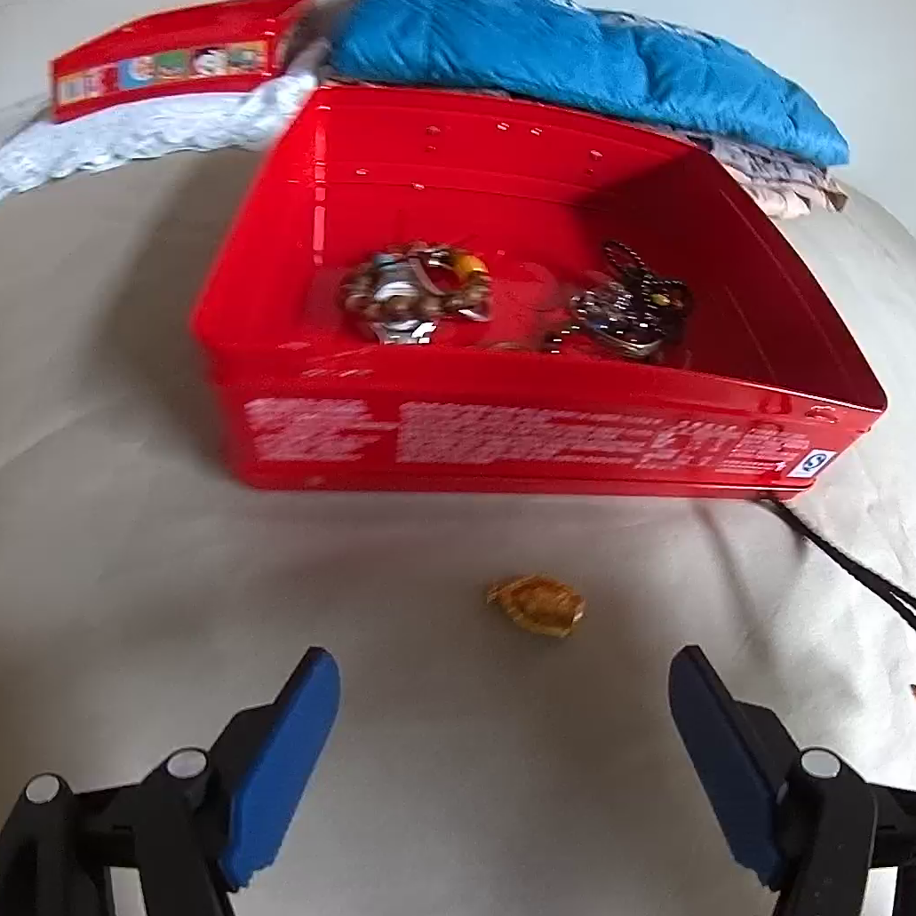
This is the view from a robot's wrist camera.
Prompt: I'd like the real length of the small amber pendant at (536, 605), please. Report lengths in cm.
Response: 3.0 cm

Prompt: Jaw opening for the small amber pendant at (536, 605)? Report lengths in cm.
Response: 1.9 cm

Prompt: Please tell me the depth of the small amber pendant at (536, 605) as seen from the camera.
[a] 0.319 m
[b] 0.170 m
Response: b

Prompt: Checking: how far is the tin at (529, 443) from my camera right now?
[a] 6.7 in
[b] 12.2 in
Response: a

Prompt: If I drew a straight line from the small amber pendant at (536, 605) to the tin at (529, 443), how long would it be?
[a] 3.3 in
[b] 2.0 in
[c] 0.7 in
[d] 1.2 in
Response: b

